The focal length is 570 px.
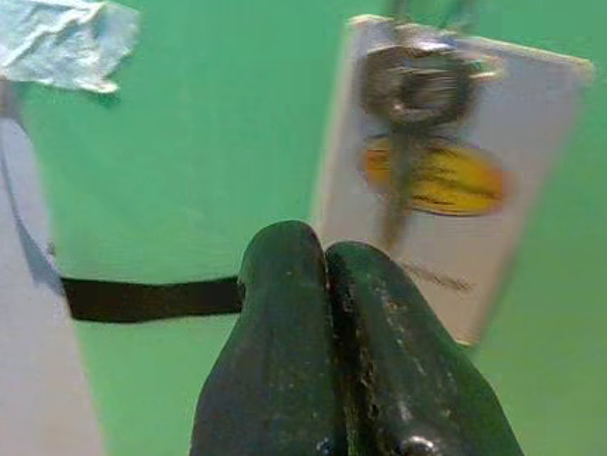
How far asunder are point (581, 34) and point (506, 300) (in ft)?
0.27

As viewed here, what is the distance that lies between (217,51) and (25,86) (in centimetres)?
5.2

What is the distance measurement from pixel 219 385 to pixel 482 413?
2.9 cm

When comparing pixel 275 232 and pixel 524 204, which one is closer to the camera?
pixel 275 232

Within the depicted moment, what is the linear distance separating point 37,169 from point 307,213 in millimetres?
78

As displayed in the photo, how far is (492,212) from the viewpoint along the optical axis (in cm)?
15.6

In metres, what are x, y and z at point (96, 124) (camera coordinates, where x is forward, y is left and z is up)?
(0.145, 0.055, 0.027)

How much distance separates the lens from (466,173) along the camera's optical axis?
0.15m

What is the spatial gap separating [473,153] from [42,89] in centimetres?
11.1

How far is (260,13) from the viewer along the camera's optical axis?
0.13 meters

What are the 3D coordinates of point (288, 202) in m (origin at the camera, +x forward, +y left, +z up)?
(0.156, 0.004, 0.007)

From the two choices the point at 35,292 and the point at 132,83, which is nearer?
the point at 132,83

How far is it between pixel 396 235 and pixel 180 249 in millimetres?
63

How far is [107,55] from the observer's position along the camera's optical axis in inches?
5.35

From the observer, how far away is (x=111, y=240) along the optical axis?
16.6 centimetres

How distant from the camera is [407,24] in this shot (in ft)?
0.41

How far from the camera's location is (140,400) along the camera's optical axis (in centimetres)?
20.7

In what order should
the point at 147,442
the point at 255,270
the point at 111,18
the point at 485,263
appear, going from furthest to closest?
the point at 147,442 → the point at 485,263 → the point at 111,18 → the point at 255,270

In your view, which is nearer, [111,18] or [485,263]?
[111,18]

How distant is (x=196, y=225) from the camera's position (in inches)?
6.40

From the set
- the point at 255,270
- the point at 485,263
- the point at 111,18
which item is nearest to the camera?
the point at 255,270

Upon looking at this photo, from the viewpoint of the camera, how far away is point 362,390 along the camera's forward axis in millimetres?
66

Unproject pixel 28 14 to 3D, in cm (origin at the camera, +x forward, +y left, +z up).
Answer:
(13.0, 6.6, 5.1)
